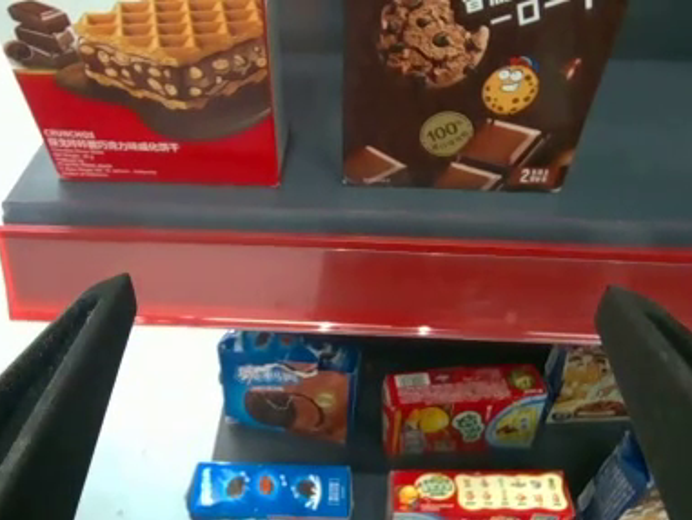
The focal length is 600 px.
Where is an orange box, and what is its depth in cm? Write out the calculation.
Location: (465, 511)
Edges: (389, 513), (573, 513)
Size in the image = 573 - 389 = 184 px
Physical size ~ 15.3 cm
Distance = focal length * physical size / size in the image = 600 * 15.3 / 184 = 49.9 cm
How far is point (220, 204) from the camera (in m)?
0.25
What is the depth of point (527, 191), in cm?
25.0
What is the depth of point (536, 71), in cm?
21.0
